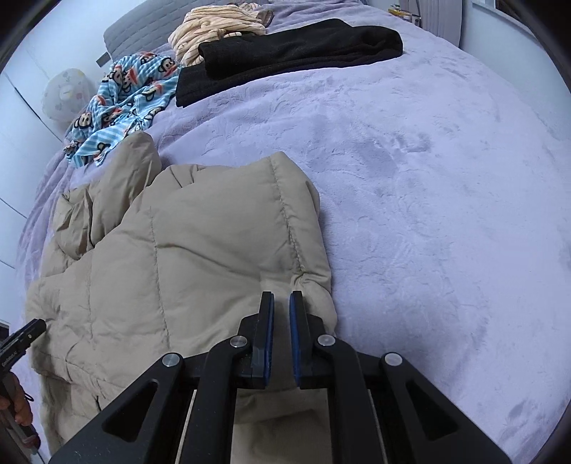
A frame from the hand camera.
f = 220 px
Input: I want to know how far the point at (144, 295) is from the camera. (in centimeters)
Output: 12.7 centimeters
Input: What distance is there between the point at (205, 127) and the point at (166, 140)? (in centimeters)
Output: 6.9 centimeters
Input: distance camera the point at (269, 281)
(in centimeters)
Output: 13.8 centimeters
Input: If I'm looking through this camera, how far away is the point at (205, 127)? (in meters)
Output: 0.275 meters
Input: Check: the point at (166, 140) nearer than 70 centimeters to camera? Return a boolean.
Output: true
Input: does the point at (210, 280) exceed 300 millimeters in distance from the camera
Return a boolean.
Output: false
